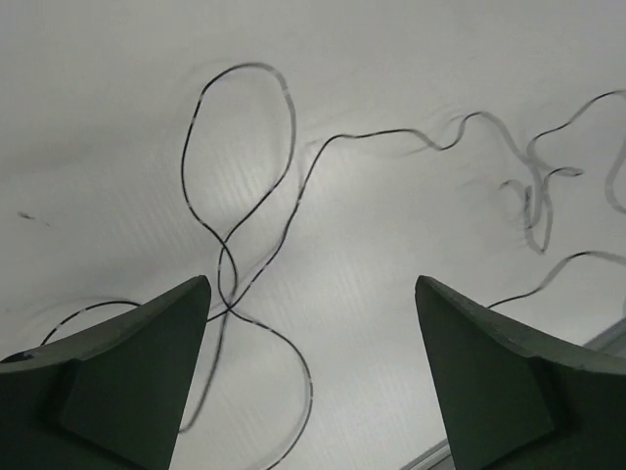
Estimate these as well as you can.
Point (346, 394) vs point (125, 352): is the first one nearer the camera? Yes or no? No
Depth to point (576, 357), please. 7.3 centimeters
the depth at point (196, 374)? 23.5 centimeters
